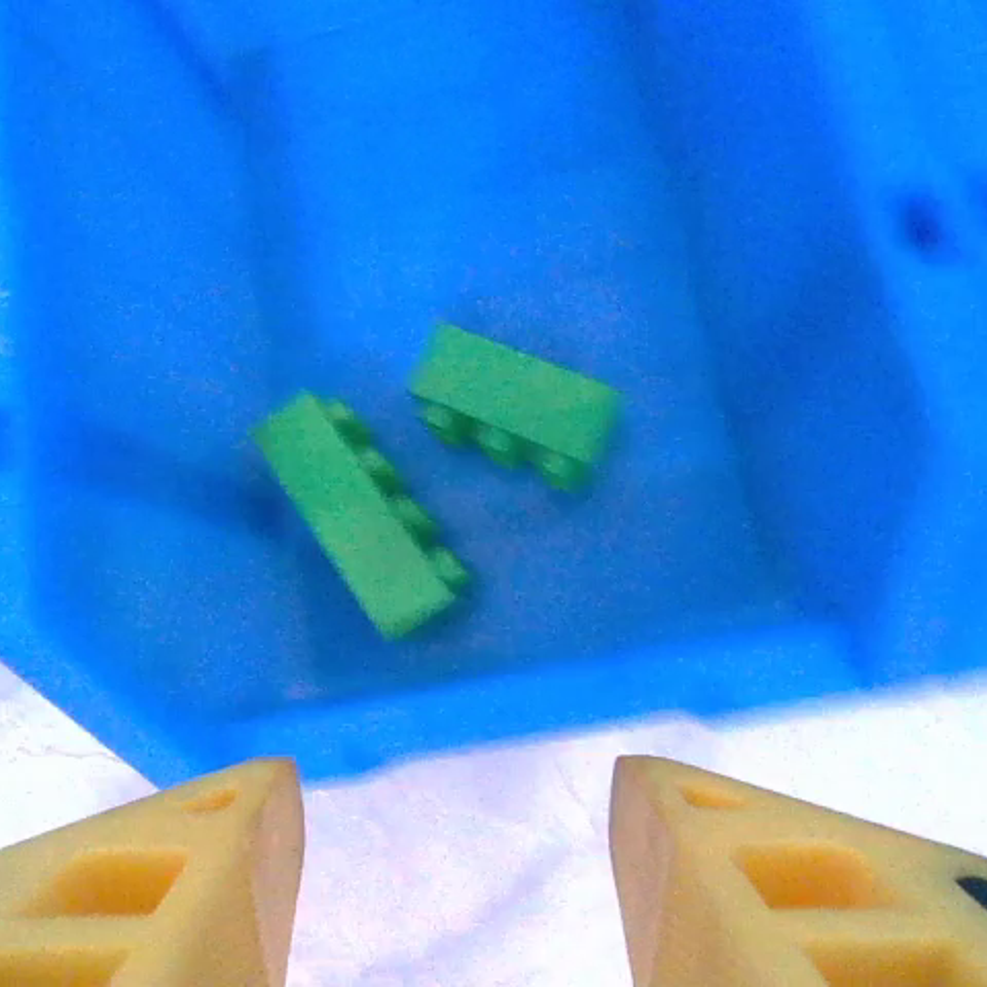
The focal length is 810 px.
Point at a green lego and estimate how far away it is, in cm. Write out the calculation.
Pixel: (375, 535)
Opposite edges: (289, 404), (432, 615)
Apparent span = √((432 - 289)² + (615 - 404)²) = 255 px
Real span ≈ 6.3 cm
Distance from the camera = focal length · real span / apparent span = 810 · 6.3 / 255 = 20.0 cm
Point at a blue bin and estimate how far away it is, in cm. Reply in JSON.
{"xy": [408, 159], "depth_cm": 24.3}
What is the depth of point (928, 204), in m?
0.109
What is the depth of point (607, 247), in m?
0.227
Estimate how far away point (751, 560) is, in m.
0.204
